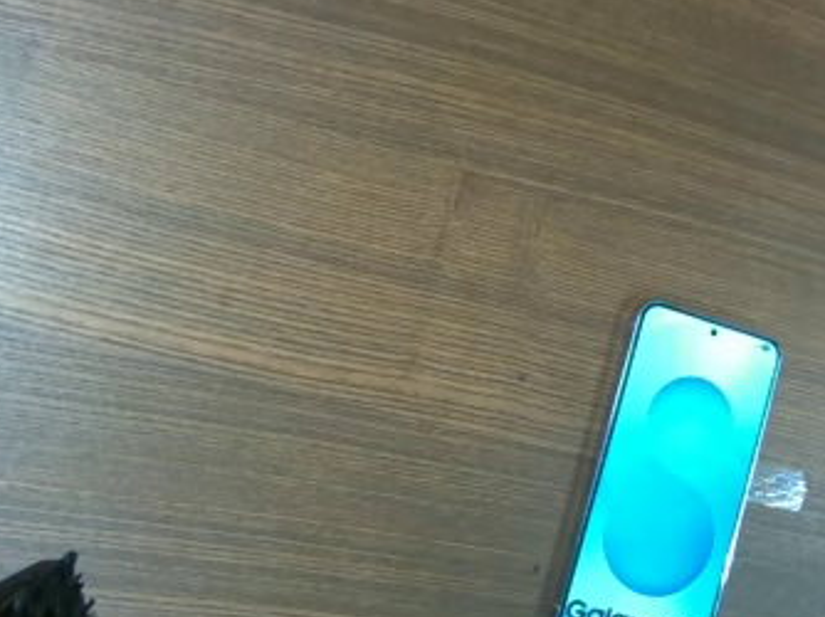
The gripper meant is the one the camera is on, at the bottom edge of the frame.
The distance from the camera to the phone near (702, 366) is 35 centimetres.
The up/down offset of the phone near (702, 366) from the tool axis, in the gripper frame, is 9 centimetres down.
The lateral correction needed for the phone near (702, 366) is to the right.
